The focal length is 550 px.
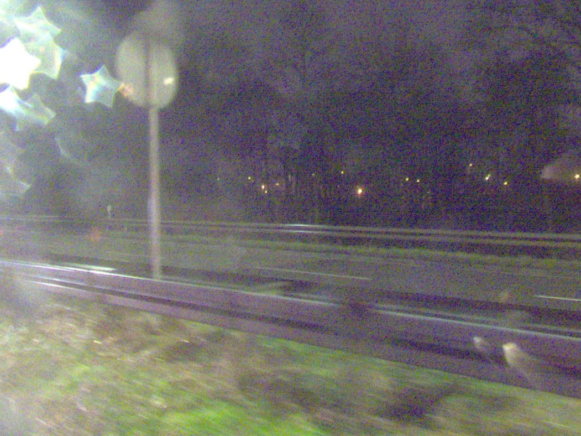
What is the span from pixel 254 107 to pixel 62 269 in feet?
131

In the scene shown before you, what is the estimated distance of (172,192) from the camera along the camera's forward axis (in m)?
31.1

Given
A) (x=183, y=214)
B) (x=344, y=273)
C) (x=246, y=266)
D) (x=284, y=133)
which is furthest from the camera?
(x=284, y=133)

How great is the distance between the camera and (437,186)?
3160 centimetres

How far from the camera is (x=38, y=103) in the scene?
67.7 m

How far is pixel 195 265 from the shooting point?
12.5 m

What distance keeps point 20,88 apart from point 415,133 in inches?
2078

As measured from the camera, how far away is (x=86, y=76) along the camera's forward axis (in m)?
57.7

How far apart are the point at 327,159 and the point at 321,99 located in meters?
9.75

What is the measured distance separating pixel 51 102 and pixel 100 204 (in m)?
42.1

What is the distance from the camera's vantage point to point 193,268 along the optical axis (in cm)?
1211

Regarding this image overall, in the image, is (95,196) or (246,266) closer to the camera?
(246,266)

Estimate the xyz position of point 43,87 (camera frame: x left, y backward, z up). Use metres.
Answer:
(31.58, -68.38, 16.24)

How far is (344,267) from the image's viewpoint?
42.1 feet

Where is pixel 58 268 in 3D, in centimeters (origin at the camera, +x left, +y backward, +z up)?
(299, -702, -63)

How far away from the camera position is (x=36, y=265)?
606 cm

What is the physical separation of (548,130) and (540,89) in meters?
5.87

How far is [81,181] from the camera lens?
105 feet

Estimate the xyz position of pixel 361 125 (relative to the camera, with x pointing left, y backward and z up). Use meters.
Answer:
(-4.31, -33.39, 5.45)

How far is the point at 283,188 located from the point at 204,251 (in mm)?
9647

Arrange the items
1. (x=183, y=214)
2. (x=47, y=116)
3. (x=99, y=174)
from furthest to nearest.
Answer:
(x=47, y=116)
(x=99, y=174)
(x=183, y=214)

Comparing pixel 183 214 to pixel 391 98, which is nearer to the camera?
pixel 183 214
